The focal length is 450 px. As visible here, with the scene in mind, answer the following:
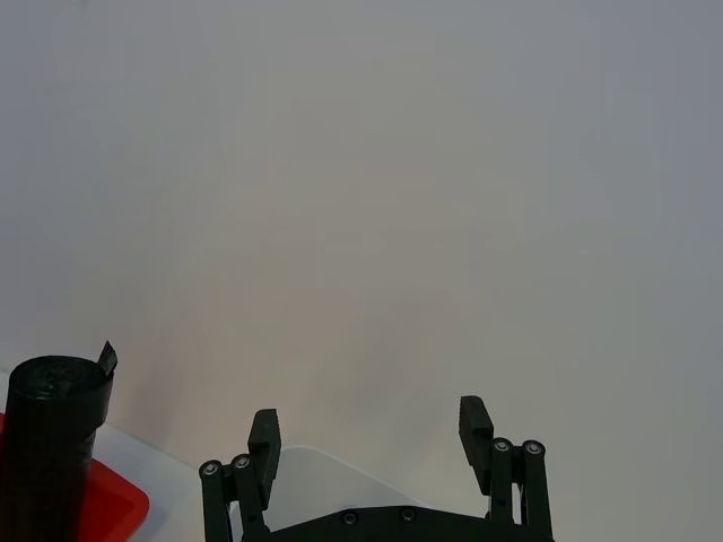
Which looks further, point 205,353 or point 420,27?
point 205,353

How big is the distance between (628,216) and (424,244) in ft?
0.394

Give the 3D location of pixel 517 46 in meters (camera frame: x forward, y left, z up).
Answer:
(0.246, -0.088, 0.125)

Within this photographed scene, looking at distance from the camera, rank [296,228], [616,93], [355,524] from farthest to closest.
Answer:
1. [296,228]
2. [616,93]
3. [355,524]

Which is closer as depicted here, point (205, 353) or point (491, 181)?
point (491, 181)

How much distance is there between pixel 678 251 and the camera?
25.4 cm

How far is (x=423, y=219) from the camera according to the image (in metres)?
0.289

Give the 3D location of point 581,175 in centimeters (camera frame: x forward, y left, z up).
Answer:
(25.6, -12.9, 5.6)

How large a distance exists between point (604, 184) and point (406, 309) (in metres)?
0.144

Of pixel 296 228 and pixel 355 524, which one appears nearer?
pixel 355 524

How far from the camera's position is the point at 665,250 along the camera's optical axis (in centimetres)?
25.5

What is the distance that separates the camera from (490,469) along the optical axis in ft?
0.433

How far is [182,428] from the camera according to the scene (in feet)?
1.313

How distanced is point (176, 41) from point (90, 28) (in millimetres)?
69

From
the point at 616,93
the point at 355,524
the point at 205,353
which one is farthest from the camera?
the point at 205,353

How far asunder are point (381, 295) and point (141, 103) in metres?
0.220

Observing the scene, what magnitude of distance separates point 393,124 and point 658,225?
0.165m

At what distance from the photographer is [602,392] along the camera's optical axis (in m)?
0.290

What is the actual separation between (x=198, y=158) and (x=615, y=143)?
10.55 inches

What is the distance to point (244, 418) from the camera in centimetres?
37.7

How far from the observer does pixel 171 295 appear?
358 mm

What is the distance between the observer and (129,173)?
33.5 cm

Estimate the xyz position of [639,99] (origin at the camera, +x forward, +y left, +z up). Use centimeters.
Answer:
(23.8, -15.1, 9.3)
